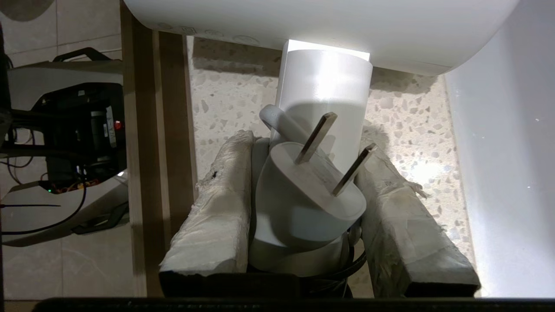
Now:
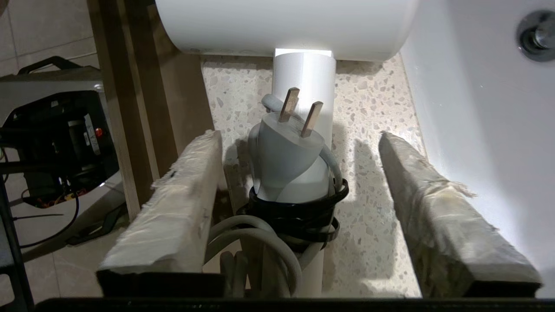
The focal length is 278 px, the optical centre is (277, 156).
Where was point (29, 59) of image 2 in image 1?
[67, 48]
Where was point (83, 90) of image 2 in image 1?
[109, 83]
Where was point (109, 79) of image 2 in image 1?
[129, 73]
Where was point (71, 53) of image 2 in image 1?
[106, 46]
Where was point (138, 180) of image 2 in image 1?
[143, 178]
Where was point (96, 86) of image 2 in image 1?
[120, 79]
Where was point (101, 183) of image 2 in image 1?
[113, 176]
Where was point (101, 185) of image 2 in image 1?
[112, 178]
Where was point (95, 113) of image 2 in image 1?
[116, 106]
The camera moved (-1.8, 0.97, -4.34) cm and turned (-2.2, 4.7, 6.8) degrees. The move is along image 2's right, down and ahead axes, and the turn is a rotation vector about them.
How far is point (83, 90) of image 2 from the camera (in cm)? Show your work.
In image 1: (109, 83)
Lens distortion: small
Without the rotation = (109, 83) rotated by (2.2, -4.7, -6.8) degrees = (65, 90)
Parallax in x = 65 - 83 = -18 px
Pixels from centre = 65 - 277 = -212 px
Depth = (focal length * move right - pixels from centre * move ahead) / parallax = (278 * (-1.8) - (-212) * (-4.34)) / (-18) = (-500.4 - 920.08) / (-18) = -1420.48 / (-18) = 78.9 cm
